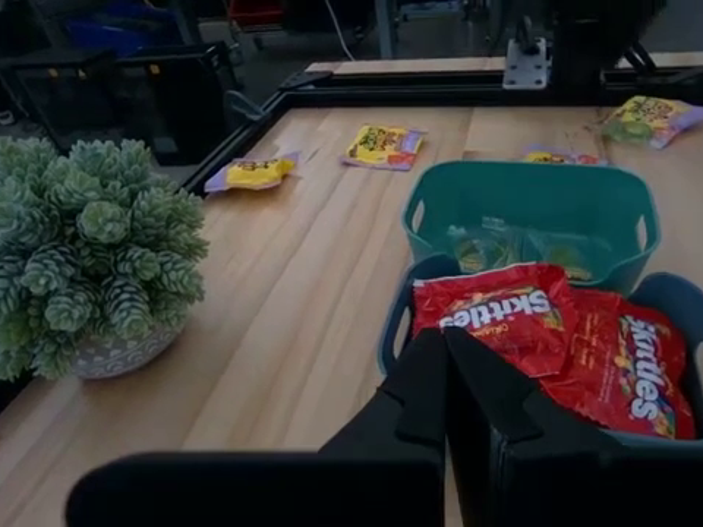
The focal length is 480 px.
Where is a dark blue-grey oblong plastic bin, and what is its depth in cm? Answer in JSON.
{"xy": [667, 293], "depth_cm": 24.8}
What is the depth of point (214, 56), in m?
2.14
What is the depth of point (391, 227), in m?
0.40
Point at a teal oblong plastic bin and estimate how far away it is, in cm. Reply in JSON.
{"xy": [582, 204], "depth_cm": 34.7}
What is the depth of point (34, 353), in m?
0.25
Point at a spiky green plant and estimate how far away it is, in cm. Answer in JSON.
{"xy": [60, 264], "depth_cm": 22.5}
